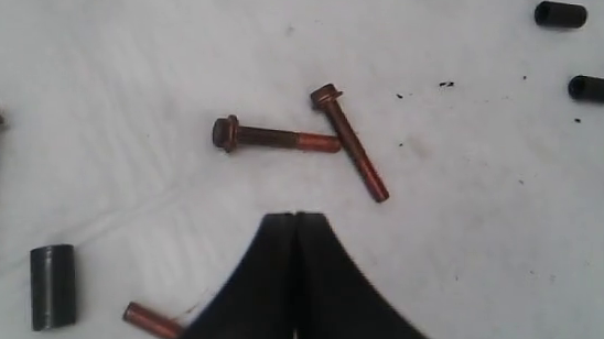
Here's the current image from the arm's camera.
How wide should I open the fingers to get around the black sleeve at (52, 285)? Report lengths in cm. Number only. -> 1.9
What's the overall length of the black sleeve at (52, 285)? Report lengths in cm. Number only. -> 3.3
